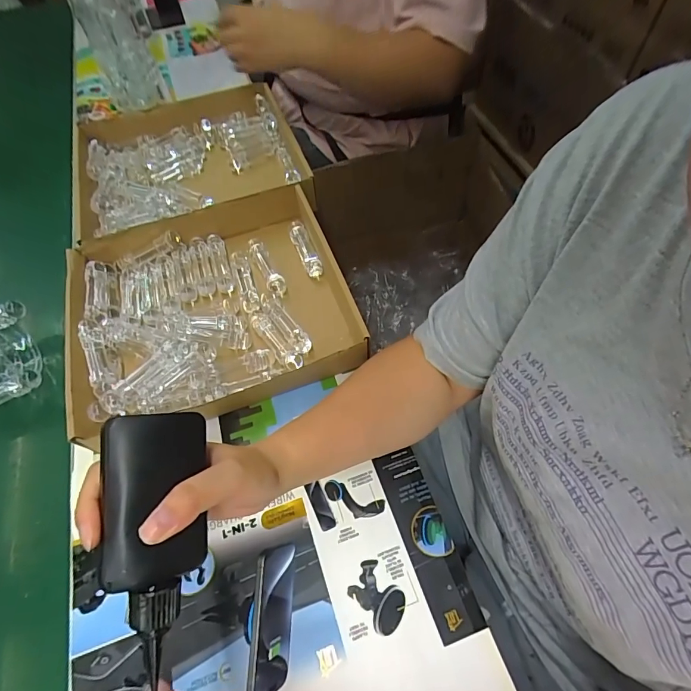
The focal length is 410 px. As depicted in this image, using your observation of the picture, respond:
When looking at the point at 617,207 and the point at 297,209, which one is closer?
the point at 617,207

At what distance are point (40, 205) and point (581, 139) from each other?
116.9cm

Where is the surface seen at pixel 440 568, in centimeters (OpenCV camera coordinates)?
(8.4, 19.7, 36.2)

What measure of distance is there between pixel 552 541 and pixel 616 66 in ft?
3.939

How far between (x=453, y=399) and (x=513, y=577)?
0.203 m

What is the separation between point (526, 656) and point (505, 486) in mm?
183

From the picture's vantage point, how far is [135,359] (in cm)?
46.5

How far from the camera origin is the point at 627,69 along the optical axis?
3.287 ft

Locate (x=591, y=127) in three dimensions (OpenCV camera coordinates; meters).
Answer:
(0.151, -0.133, 0.251)

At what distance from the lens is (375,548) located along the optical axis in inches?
14.69

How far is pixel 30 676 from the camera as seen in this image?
1.663ft

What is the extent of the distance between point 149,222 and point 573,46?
1.369 metres

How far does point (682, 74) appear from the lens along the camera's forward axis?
0.711ft

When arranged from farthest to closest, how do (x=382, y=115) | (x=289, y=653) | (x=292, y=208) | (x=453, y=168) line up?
(x=453, y=168) → (x=382, y=115) → (x=292, y=208) → (x=289, y=653)

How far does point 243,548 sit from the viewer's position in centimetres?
38.2

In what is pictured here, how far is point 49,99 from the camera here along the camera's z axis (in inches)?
43.15

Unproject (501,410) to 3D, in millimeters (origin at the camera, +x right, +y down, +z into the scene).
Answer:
(134, 55, 350)

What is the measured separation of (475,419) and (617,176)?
35.0 centimetres

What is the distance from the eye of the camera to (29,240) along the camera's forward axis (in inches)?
40.04

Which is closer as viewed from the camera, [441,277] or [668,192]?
[668,192]

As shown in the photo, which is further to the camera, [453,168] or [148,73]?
[453,168]

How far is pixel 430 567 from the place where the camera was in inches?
14.30

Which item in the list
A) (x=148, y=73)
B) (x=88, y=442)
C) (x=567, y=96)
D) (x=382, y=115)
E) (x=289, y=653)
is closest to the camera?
(x=289, y=653)
